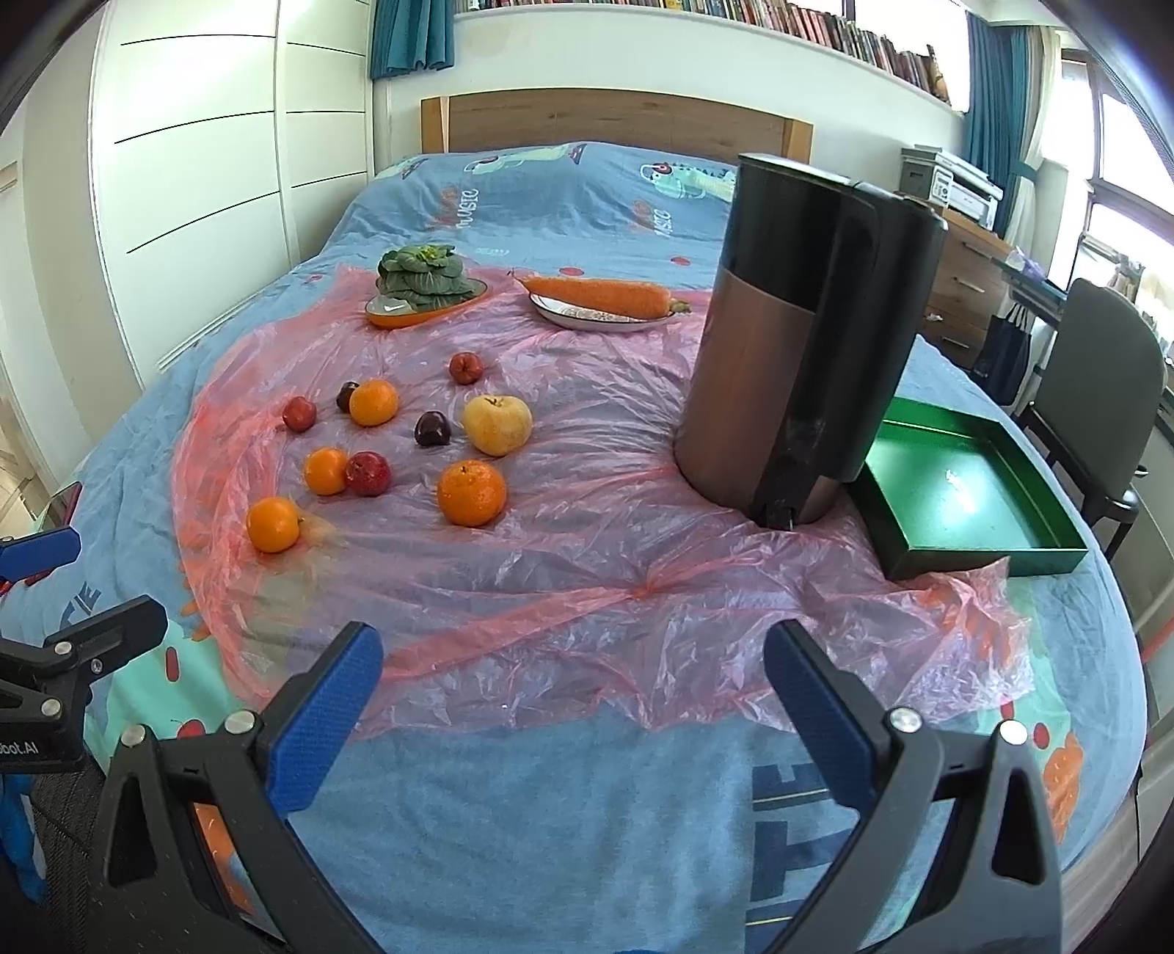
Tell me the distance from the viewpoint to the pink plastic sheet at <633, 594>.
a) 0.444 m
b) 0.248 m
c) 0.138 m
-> b) 0.248 m
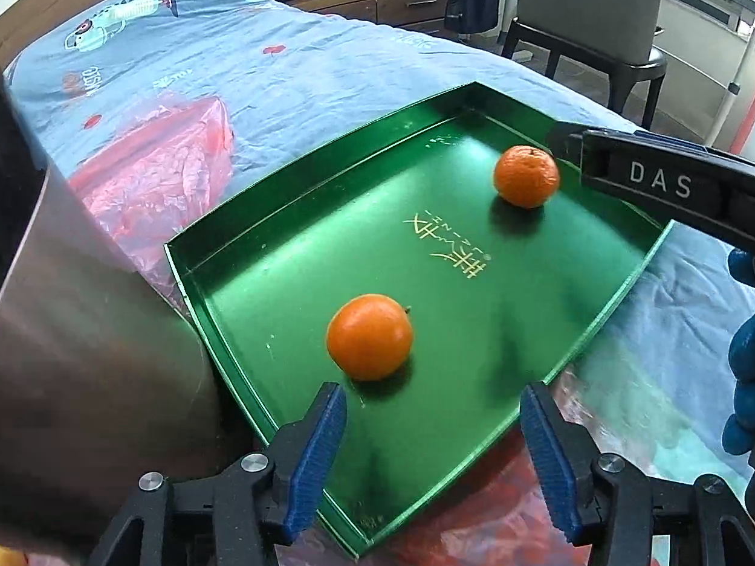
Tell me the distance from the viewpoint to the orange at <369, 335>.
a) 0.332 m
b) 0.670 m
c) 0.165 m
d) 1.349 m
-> c) 0.165 m
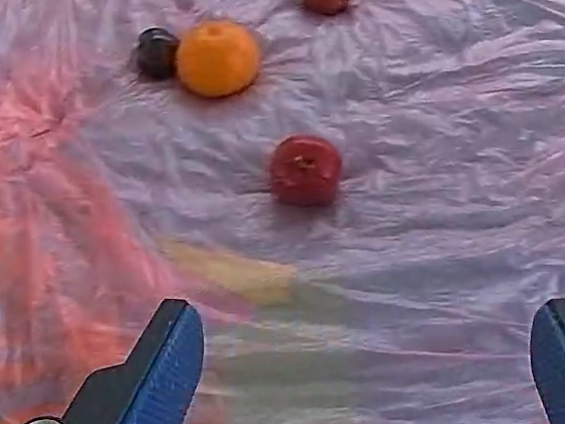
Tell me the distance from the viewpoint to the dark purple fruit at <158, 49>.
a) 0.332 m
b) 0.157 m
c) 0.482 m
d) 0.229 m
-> a) 0.332 m
